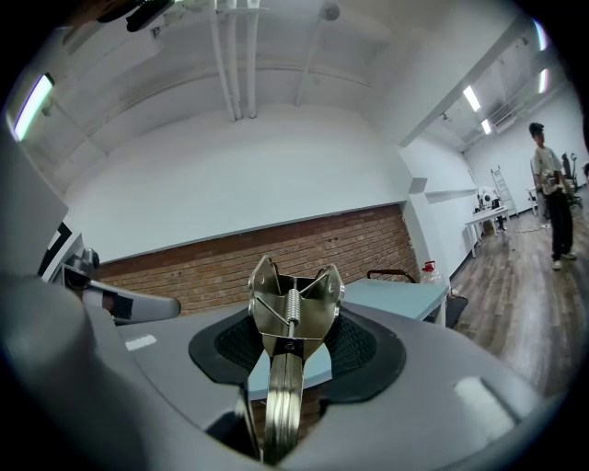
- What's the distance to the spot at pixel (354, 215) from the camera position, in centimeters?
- 136.2 centimeters.
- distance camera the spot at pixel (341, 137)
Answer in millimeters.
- 1438 millimeters.
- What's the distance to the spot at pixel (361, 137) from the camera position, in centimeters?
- 151.9 centimeters.
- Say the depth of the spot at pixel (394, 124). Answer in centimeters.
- 128.9 centimeters.
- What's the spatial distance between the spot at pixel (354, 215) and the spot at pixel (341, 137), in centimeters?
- 98.8 centimeters.
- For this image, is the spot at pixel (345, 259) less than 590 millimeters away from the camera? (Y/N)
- N.
